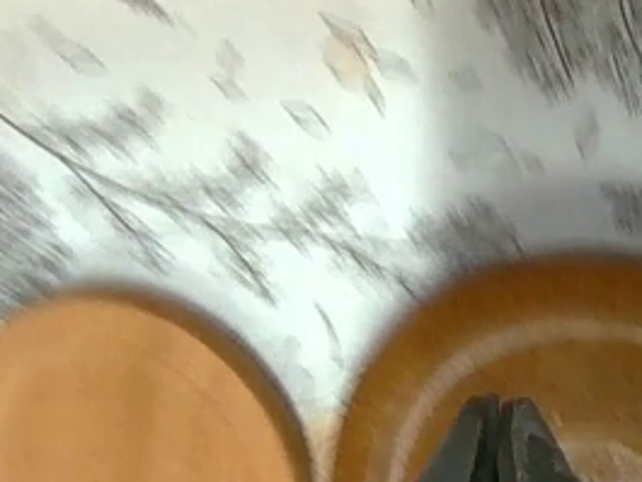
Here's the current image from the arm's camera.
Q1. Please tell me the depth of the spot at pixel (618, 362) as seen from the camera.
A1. 17.3 centimetres.

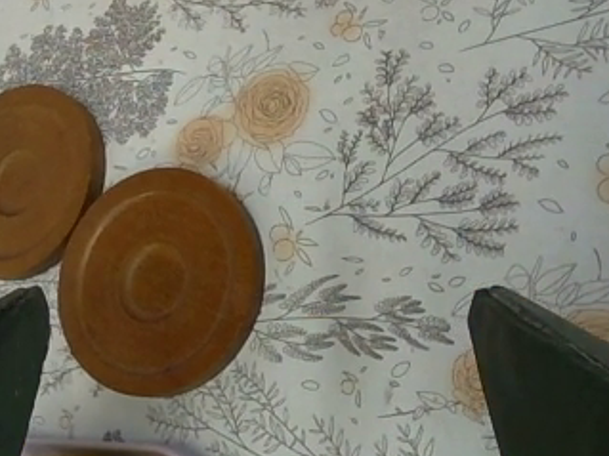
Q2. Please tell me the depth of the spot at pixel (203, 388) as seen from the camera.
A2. 33.8 centimetres.

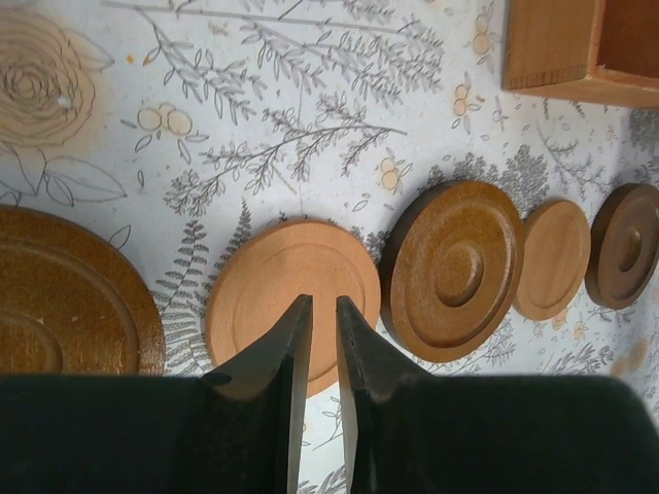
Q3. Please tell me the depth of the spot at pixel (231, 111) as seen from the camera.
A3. 16.0 centimetres.

